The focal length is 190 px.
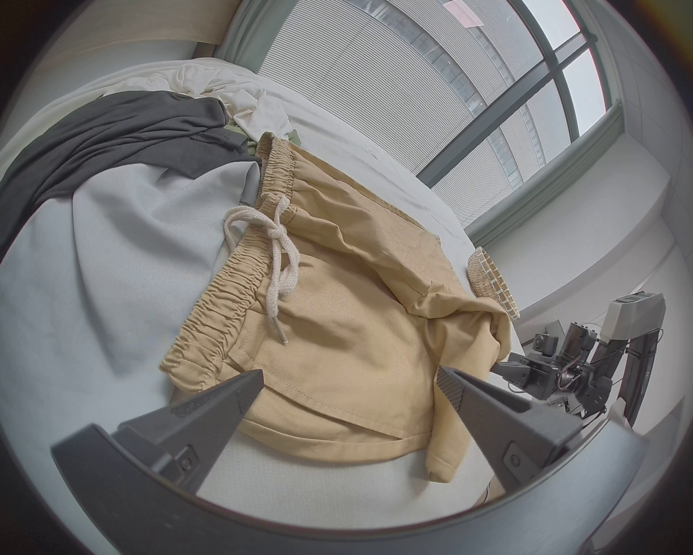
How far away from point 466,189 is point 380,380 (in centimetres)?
174.4

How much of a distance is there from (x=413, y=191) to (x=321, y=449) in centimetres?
83.1

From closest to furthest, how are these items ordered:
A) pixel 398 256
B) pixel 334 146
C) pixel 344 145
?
pixel 398 256, pixel 334 146, pixel 344 145

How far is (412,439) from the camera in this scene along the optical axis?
0.449 feet

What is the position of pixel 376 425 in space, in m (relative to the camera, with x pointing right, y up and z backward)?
(0.024, -0.115, -0.122)

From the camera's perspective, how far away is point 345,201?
186 millimetres

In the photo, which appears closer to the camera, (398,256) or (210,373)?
(210,373)

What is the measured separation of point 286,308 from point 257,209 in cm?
9.2

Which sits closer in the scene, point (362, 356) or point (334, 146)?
point (362, 356)

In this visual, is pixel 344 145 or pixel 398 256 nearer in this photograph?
pixel 398 256

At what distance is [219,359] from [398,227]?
0.365 m

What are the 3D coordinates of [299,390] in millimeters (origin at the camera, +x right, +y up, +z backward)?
(-30, -74, -109)

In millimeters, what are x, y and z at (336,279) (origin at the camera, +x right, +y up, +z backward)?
(-9, -2, -180)

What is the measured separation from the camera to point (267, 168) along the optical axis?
16.4cm

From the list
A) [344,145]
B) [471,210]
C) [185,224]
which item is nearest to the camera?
[185,224]

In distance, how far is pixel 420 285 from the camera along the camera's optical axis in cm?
21.7

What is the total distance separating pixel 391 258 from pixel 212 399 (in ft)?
0.584

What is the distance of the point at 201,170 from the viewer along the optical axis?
12.9 cm

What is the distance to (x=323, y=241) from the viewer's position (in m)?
0.178

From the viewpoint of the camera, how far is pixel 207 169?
133 millimetres

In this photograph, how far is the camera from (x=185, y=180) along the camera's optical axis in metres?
0.118

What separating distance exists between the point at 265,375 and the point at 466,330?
0.236 m

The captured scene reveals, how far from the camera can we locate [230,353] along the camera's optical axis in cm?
9.4
